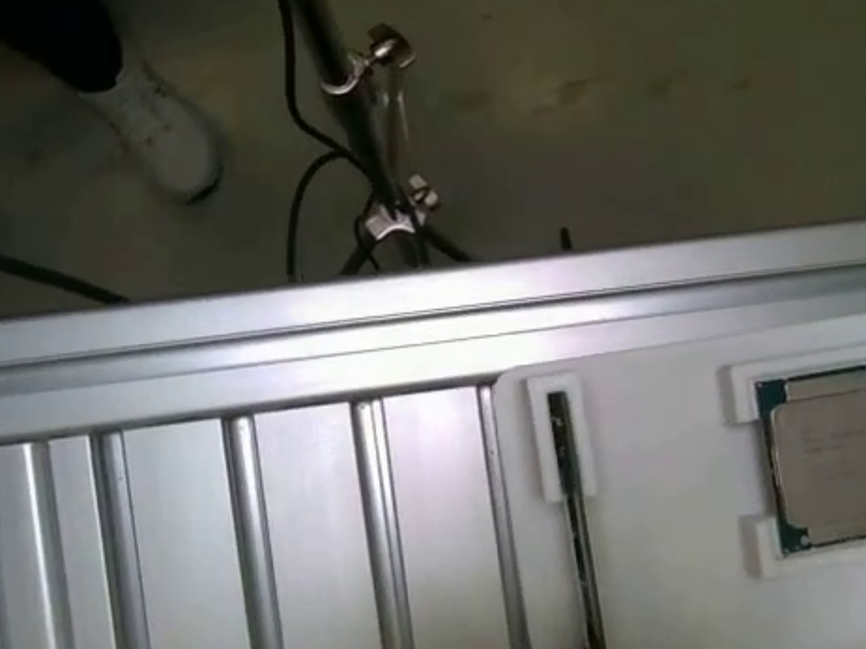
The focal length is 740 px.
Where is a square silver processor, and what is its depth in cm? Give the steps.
Position in the image: (840, 442)
Edges: (831, 378), (855, 537)
Apparent size = √((855 − 831)² + (537 − 378)²) = 161 px
Real size ≈ 4.8 cm
Distance = focal length × real size / apparent size = 740 × 4.8 / 161 = 22.1 cm
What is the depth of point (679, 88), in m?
1.12
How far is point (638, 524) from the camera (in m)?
0.23
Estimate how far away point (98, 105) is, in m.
0.98
